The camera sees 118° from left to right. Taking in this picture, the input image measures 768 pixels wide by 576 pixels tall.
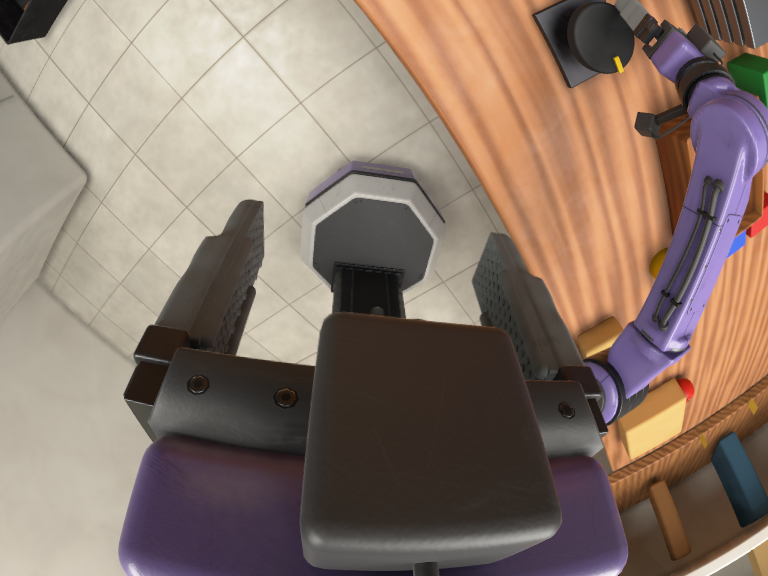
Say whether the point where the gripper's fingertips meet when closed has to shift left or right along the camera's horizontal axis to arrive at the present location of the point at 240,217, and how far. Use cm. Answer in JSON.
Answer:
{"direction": "left", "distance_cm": 4.9}

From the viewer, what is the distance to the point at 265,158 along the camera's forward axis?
1265 mm

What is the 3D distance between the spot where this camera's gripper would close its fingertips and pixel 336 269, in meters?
1.112

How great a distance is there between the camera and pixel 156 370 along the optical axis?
75 millimetres

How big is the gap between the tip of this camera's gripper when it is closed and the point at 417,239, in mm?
1081

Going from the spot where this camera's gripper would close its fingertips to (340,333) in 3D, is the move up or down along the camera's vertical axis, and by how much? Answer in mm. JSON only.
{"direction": "down", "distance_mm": 26}

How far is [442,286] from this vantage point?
1664mm

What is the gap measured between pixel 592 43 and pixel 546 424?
0.468 meters

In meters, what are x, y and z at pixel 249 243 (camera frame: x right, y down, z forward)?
(-0.046, -0.015, 0.120)

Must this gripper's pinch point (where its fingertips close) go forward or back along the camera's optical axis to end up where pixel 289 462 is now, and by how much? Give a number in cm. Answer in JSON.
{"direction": "back", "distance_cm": 10.0}

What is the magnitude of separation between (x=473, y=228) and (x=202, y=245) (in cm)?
145.9

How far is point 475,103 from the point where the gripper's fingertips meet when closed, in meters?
0.382

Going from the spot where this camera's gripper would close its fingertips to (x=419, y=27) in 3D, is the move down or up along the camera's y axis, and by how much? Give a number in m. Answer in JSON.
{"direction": "up", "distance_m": 0.300}

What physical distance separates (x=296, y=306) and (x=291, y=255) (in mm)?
280

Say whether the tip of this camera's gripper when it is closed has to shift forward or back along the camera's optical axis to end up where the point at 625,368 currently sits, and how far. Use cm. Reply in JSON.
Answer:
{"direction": "forward", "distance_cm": 20.5}

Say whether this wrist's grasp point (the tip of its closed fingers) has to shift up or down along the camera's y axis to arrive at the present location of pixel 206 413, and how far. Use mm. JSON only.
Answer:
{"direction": "down", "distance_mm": 42}

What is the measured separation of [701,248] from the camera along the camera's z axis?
0.822ft

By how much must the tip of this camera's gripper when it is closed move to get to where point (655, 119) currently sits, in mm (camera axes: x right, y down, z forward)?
(301, -165, 145)

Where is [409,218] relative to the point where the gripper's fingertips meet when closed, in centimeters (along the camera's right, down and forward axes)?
(8.5, -20.3, 101.7)

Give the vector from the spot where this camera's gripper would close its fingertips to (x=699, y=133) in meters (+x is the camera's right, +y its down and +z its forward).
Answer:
(0.291, -0.122, 0.075)
